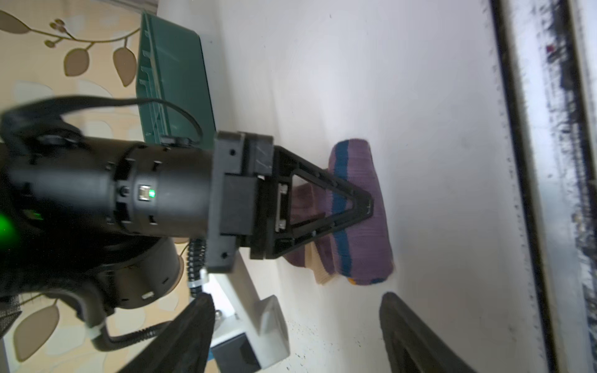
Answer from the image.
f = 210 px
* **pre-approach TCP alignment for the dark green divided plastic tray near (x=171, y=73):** left by 207 mm, then up by 90 mm
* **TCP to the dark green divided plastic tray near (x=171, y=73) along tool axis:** 329 mm
